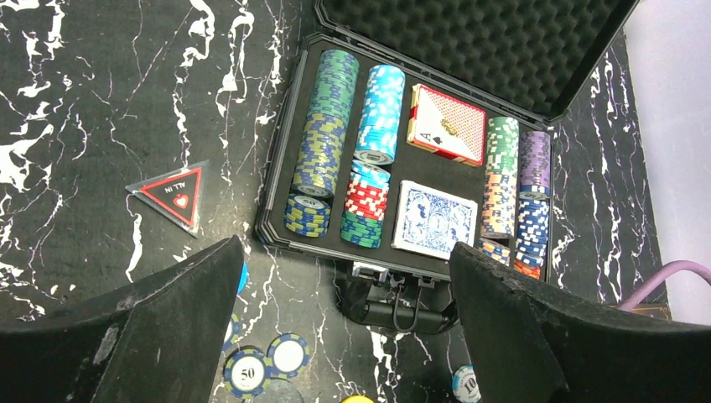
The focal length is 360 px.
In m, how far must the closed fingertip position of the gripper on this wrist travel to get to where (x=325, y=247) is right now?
0.169

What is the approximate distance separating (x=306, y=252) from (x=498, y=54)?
0.317 m

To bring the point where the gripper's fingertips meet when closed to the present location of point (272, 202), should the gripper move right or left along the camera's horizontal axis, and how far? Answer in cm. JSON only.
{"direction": "left", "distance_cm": 6.2}

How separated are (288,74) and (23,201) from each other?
0.257 meters

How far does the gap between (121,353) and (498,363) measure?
0.094 m

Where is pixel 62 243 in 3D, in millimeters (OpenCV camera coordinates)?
(-230, 30, 287)

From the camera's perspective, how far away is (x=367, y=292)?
1.122ft

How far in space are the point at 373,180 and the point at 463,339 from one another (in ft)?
0.745

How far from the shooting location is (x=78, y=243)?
291 millimetres

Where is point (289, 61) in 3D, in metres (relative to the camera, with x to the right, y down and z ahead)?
(-0.064, -0.154, 0.388)

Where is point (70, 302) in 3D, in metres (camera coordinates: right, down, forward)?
(-0.221, 0.077, 0.283)

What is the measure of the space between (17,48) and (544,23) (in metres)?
0.517

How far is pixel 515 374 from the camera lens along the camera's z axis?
91 millimetres

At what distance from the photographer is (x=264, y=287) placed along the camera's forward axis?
342mm

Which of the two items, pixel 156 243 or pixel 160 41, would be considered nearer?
pixel 156 243

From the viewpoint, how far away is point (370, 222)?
32.1cm

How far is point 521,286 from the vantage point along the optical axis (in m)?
0.094

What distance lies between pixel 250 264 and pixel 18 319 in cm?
17.4

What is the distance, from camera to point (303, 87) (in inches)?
13.18

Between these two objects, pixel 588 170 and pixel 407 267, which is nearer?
pixel 407 267

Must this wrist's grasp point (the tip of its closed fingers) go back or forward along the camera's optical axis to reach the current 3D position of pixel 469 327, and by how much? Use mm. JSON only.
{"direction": "back", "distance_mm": 24}

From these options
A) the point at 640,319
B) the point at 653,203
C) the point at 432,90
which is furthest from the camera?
the point at 653,203

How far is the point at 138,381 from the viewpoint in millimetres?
78

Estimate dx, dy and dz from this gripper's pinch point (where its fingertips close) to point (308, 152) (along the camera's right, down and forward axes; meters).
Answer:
(-0.032, -0.063, 0.164)

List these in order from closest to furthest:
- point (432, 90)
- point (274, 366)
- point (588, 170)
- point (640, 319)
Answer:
point (640, 319) → point (274, 366) → point (432, 90) → point (588, 170)

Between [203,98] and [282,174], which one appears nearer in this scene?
[282,174]

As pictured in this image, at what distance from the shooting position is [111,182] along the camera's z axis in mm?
307
